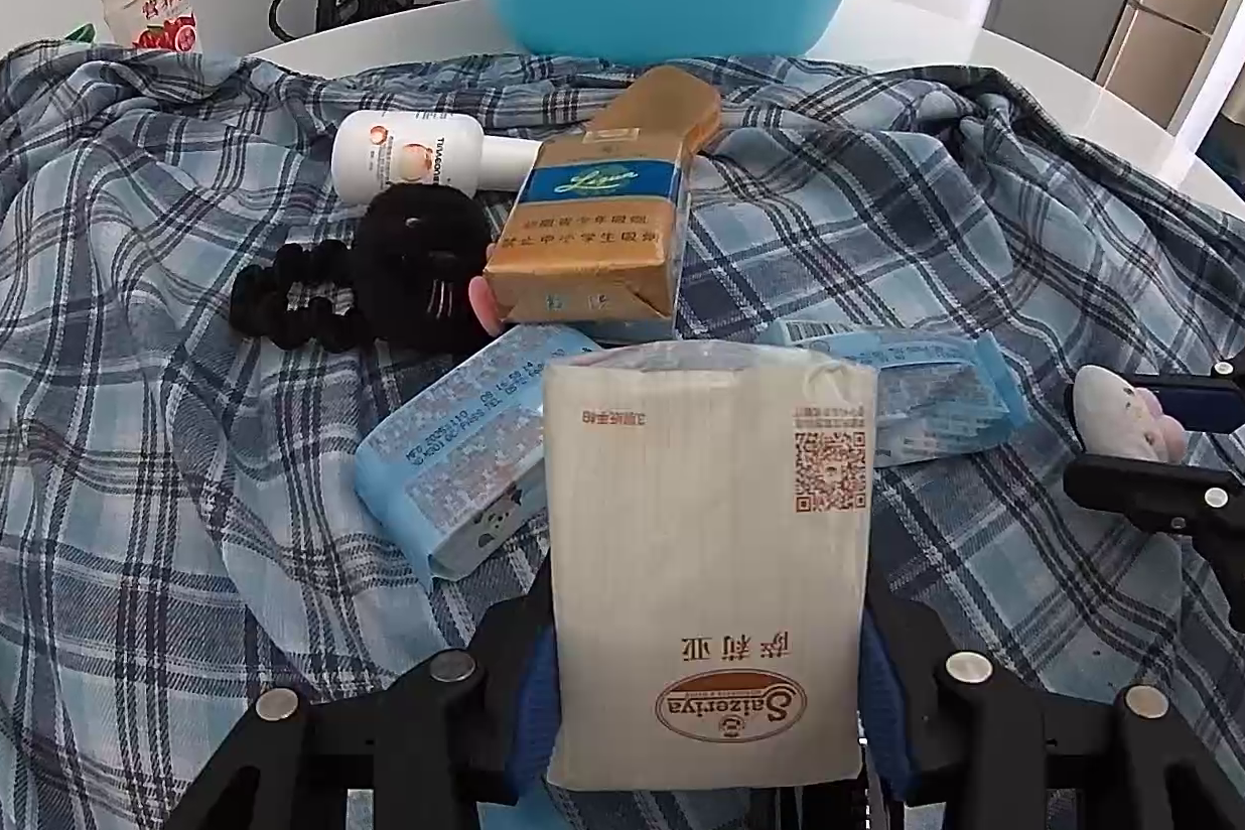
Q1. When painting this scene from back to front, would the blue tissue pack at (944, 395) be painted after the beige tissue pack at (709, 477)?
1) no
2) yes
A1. 1)

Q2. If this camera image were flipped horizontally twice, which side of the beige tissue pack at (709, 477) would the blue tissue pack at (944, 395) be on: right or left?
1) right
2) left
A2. 1)

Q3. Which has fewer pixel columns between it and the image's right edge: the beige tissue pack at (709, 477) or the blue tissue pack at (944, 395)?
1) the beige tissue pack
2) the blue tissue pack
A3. 2)

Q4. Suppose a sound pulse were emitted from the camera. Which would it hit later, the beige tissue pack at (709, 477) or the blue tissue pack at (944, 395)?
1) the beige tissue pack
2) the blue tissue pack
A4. 2)

